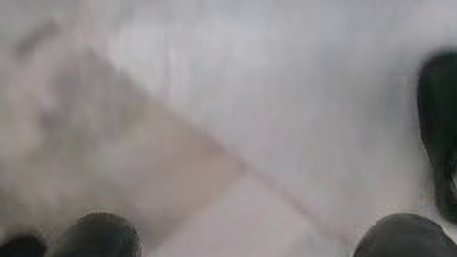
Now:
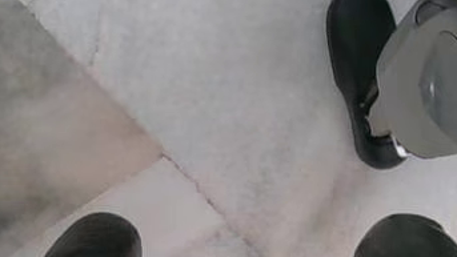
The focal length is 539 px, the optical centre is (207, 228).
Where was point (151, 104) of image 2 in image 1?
[226, 122]
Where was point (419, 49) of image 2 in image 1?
moved
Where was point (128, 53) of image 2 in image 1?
[198, 78]
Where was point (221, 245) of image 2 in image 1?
[317, 250]
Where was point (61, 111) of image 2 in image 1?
[143, 144]
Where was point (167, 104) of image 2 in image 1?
[242, 119]
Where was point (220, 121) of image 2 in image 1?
[296, 126]
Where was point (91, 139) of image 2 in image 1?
[174, 166]
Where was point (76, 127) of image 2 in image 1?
[159, 157]
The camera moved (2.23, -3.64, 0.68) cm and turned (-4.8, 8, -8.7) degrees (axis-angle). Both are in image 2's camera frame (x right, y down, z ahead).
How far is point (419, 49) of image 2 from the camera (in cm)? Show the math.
Match in image 1: it moved, so can't triangulate
Depth ≈ 29.0 cm
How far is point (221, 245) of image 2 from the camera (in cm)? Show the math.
Match in image 1: (317, 250)
Lens distortion: small
With the camera's turn undone = (317, 250) rotated by (4.8, -8, 8.7) degrees = (239, 215)
Disparity in y = 215 - 245 = -30 px
Pixels from centre = 215 - 228 = -13 px
Depth = (focal length × move down - pixels from centre × move ahead) / disparity = (539 × (-3.64) - (-13) × 0.68) / (-30) = (-1961.96 - (-8.84)) / (-30) = -1953.12 / (-30) = 65.1 cm
